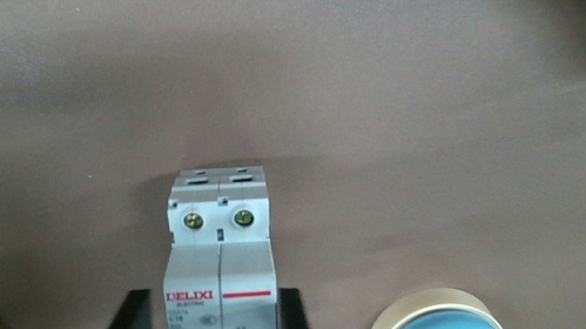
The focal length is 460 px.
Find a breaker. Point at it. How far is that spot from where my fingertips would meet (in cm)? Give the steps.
Where the fingertips would meet: at (213, 311), depth ≈ 16.4 cm
Breaker: at (221, 280), depth ≈ 14.3 cm
Forward = object depth − fingertip depth = 14.3 − 16.4 = -2.1 cm
Right of the fingertips ≈ 0.4 cm
Down from the fingertips ≈ -1.8 cm
Straight-line distance = √(forward² + right² + down²) = √((-2.1)² + 0.4² + (-1.8)²) = 2.8 cm
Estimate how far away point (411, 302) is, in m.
0.212
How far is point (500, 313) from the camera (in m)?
0.218
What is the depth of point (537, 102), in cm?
18.9
